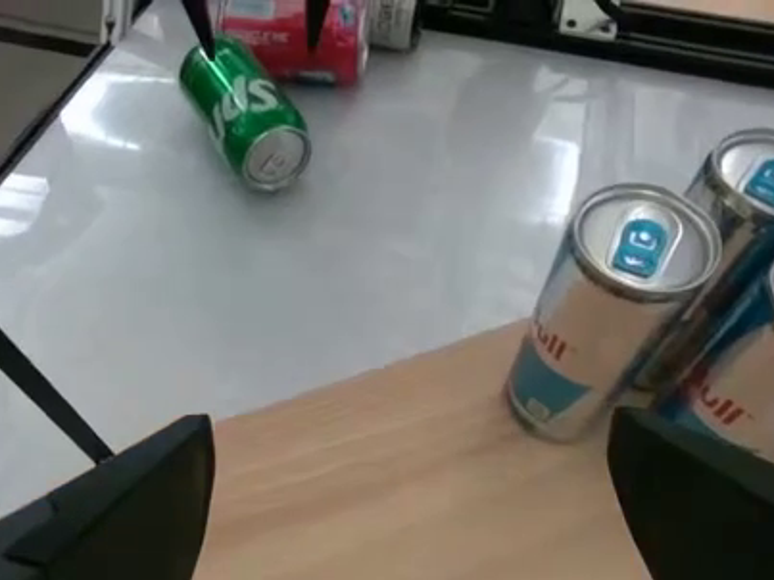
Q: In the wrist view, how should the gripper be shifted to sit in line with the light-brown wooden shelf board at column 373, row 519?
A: left 0.0 inches, down 5.2 inches
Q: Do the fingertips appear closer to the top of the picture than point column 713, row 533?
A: yes
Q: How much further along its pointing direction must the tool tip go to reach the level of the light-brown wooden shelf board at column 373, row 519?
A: ~6.4 inches
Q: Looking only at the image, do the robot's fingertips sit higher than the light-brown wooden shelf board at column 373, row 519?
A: yes
